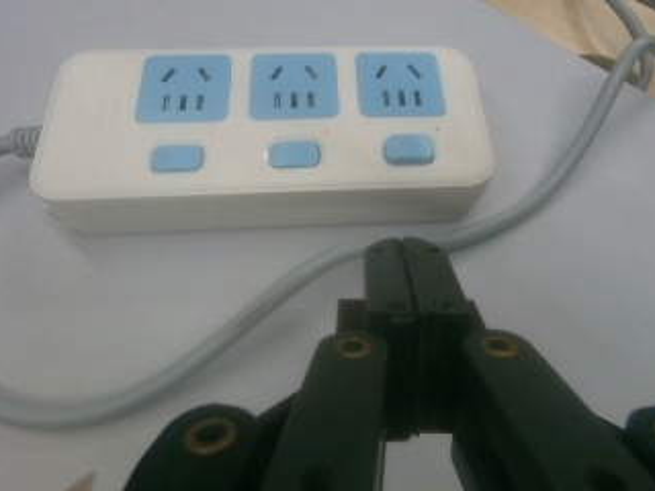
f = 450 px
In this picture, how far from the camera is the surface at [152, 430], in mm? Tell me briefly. Roughly 155 mm.
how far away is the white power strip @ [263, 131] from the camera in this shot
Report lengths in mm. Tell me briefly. It's 168 mm away.
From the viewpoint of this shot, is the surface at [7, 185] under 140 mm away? no
